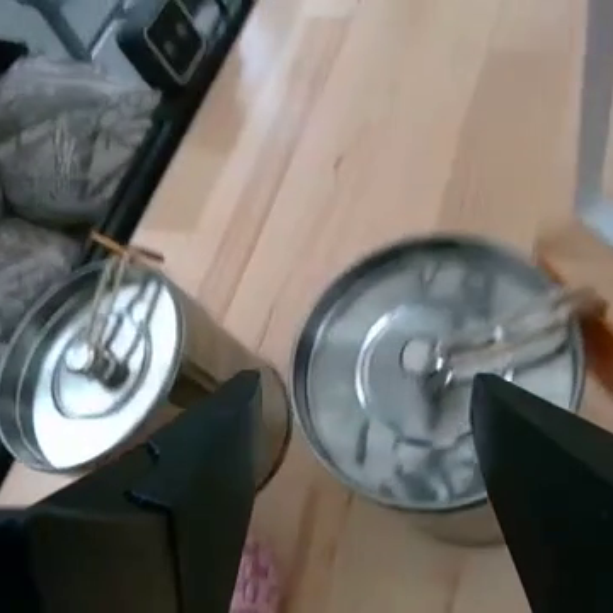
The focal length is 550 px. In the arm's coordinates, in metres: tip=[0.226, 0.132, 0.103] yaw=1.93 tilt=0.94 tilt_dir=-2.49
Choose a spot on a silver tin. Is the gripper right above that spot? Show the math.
Silver tin: pixel (87, 394)
Going straight down, the gripper lands at: (409, 440)
Offset right in the picture: about -0.098 m
Offset up in the picture: about 0.023 m
Picture right, in the arm's axes = (cos(yaw), sin(yaw)) = (cos(1.93), sin(1.93)) = (-0.352, 0.936)
Picture up, in the arm's axes = (-sin(yaw), cos(yaw)) = (-0.936, -0.352)
Move = offset right * picture right + offset up * picture up = -0.098 * (-0.352, 0.936) + 0.023 * (-0.936, -0.352) = (0.013, -0.100) m
Target = tip + move = (0.226, 0.132) + (0.013, -0.100) = (0.239, 0.032) m
Length of the move = sqrt(0.013^2 + (-0.100)^2) = 0.101 m
Lined up (within 0.02 m)? 0.101 >= 0.02, so no
